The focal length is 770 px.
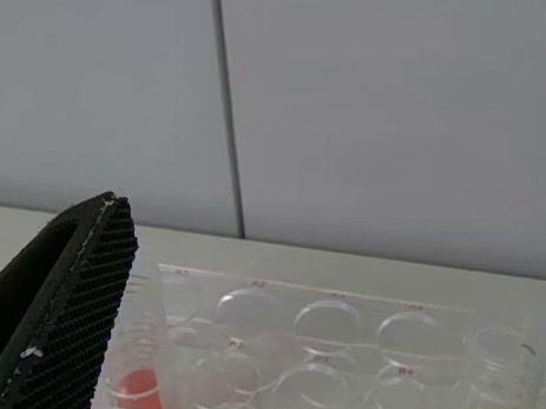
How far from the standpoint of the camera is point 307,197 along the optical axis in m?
0.465

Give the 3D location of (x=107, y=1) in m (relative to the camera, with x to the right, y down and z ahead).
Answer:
(-0.083, -0.104, 0.414)

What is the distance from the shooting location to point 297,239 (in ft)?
1.603

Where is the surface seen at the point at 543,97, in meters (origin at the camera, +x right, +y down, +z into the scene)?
(0.139, -0.055, 0.384)

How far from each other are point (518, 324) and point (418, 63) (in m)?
0.153

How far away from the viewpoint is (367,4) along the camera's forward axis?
1.235 feet

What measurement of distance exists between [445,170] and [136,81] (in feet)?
0.589

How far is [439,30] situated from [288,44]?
7.8cm

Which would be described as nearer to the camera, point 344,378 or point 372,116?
point 344,378

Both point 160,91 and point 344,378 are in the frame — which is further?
point 160,91

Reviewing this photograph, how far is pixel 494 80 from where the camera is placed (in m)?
0.385

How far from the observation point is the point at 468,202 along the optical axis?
0.438 meters

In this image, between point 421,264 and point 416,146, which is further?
point 421,264

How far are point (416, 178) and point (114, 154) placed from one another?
0.184 metres

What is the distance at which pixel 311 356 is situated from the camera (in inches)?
15.53

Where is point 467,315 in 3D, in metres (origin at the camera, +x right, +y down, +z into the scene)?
(0.087, 0.050, 0.335)

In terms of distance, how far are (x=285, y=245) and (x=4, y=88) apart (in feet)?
0.615

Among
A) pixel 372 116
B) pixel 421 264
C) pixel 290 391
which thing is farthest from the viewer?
pixel 421 264

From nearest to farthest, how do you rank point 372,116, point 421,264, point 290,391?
point 290,391, point 372,116, point 421,264

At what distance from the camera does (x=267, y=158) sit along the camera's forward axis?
17.87 inches

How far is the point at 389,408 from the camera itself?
370mm

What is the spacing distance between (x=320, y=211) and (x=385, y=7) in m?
0.139

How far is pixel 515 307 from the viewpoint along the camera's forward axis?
1.389 feet
